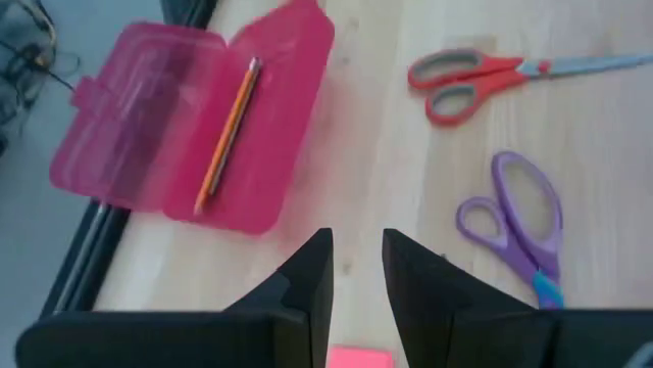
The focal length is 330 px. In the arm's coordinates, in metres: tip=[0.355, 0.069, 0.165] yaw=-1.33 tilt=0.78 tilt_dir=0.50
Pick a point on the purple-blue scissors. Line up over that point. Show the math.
Purple-blue scissors: pixel (526, 251)
Where the gripper would land: (396, 293)
Error right in the image ≈ 0.098 m
Error up in the image ≈ 0.025 m
Image right, in the arm's axes = (cos(yaw), sin(yaw)) = (cos(-1.33), sin(-1.33)) = (0.238, -0.971)
Image up, in the arm's axes = (-sin(yaw), cos(yaw)) = (0.971, 0.238)
Move = error right × image right + error up × image up = 0.098 × (0.238, -0.971) + 0.025 × (0.971, 0.238) = (0.048, -0.089) m
Target = tip + move = (0.355, 0.069) + (0.048, -0.089) = (0.403, -0.020) m
Distance to move = √(0.048² + (-0.089)²) = 0.101 m
Lined up already (within 0.02 m)? 0.101 ≥ 0.02, so no
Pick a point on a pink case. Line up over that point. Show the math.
Pink case: pixel (133, 158)
Where the gripper would land: (396, 293)
Error right in the image ≈ -0.274 m
Error up in the image ≈ 0.146 m
Image right, in the arm's axes = (cos(yaw), sin(yaw)) = (cos(-1.33), sin(-1.33)) = (0.238, -0.971)
Image up, in the arm's axes = (-sin(yaw), cos(yaw)) = (0.971, 0.238)
Move = error right × image right + error up × image up = -0.274 × (0.238, -0.971) + 0.146 × (0.971, 0.238) = (0.077, 0.301) m
Target = tip + move = (0.355, 0.069) + (0.077, 0.301) = (0.432, 0.370) m
Distance to move = √(0.077² + 0.301²) = 0.311 m
Lined up already (within 0.02 m)? 0.311 ≥ 0.02, so no
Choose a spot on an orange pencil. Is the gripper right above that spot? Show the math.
Orange pencil: pixel (211, 178)
Where the gripper would land: (396, 293)
Error right in the image ≈ -0.170 m
Error up in the image ≈ 0.111 m
Image right, in the arm's axes = (cos(yaw), sin(yaw)) = (cos(-1.33), sin(-1.33)) = (0.238, -0.971)
Image up, in the arm's axes = (-sin(yaw), cos(yaw)) = (0.971, 0.238)
Move = error right × image right + error up × image up = -0.170 × (0.238, -0.971) + 0.111 × (0.971, 0.238) = (0.067, 0.191) m
Target = tip + move = (0.355, 0.069) + (0.067, 0.191) = (0.422, 0.260) m
Distance to move = √(0.067² + 0.191²) = 0.202 m
Lined up (within 0.02 m)? 0.202 ≥ 0.02, so no
